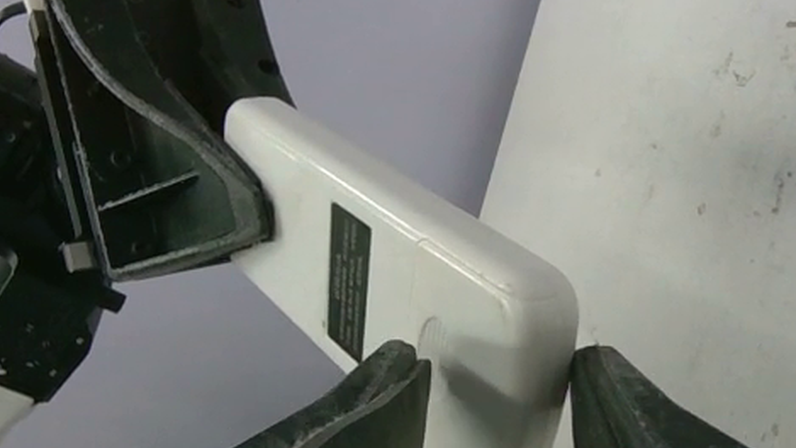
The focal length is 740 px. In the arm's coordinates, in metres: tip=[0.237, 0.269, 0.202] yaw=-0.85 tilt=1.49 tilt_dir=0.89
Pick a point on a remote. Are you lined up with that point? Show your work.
Remote: pixel (391, 250)
Spot straight below the gripper: (495, 355)
Error right in the picture ≈ -0.009 m
Error up in the picture ≈ 0.024 m
Picture right, in the arm's axes = (cos(yaw), sin(yaw)) = (cos(-0.85), sin(-0.85)) = (0.660, -0.751)
Picture up, in the arm's axes = (-sin(yaw), cos(yaw)) = (0.751, 0.660)
Move = error right * picture right + error up * picture up = -0.009 * (0.660, -0.751) + 0.024 * (0.751, 0.660) = (0.012, 0.023) m
New position = tip + move = (0.237, 0.269) + (0.012, 0.023) = (0.249, 0.292) m
Distance to move = sqrt(0.012^2 + 0.023^2) = 0.026 m
Lined up (within 0.02 m)? 0.026 >= 0.02, so no
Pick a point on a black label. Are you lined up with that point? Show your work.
Black label: pixel (348, 280)
Spot straight below the gripper: (495, 355)
Error right in the picture ≈ -0.029 m
Error up in the picture ≈ 0.026 m
Picture right, in the arm's axes = (cos(yaw), sin(yaw)) = (cos(-0.85), sin(-0.85)) = (0.660, -0.751)
Picture up, in the arm's axes = (-sin(yaw), cos(yaw)) = (0.751, 0.660)
Move = error right * picture right + error up * picture up = -0.029 * (0.660, -0.751) + 0.026 * (0.751, 0.660) = (0.000, 0.039) m
New position = tip + move = (0.237, 0.269) + (0.000, 0.039) = (0.237, 0.308) m
Distance to move = sqrt(0.000^2 + 0.039^2) = 0.039 m
Lined up (within 0.02 m)? 0.039 >= 0.02, so no
